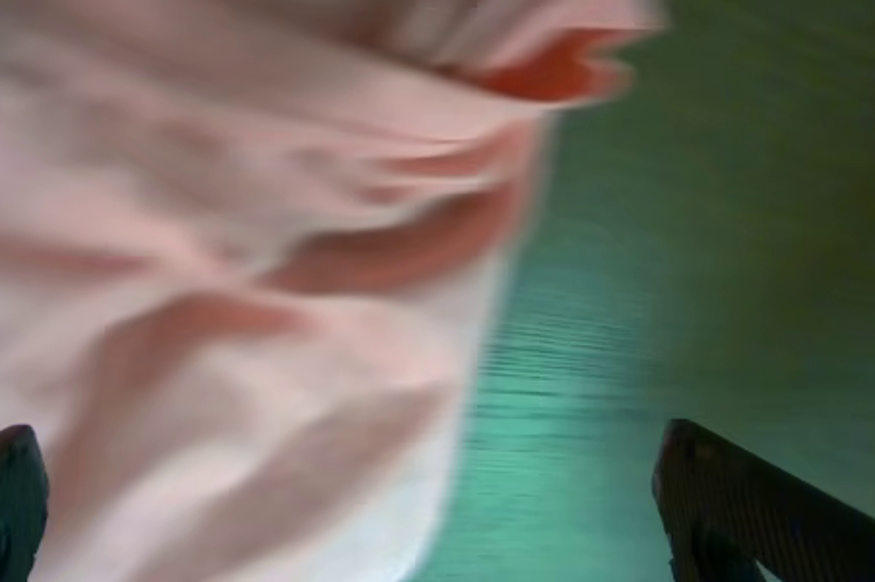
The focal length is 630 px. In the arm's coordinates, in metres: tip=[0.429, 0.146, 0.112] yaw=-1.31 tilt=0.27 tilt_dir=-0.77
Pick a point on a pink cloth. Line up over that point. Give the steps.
Pink cloth: pixel (200, 297)
Where the gripper would land: (301, 320)
Error right in the picture ≈ -0.020 m
Error up in the picture ≈ 0.009 m
Picture right, in the arm's axes = (cos(yaw), sin(yaw)) = (cos(-1.31), sin(-1.31)) = (0.258, -0.966)
Picture up, in the arm's axes = (-sin(yaw), cos(yaw)) = (0.966, 0.258)
Move = error right × picture right + error up × picture up = -0.020 × (0.258, -0.966) + 0.009 × (0.966, 0.258) = (0.004, 0.022) m
Target = tip + move = (0.429, 0.146) + (0.004, 0.022) = (0.433, 0.168) m
Length of the move = √(0.004² + 0.022²) = 0.022 m
Lined up before moving (within 0.02 m)? 0.022 ≥ 0.02, so no
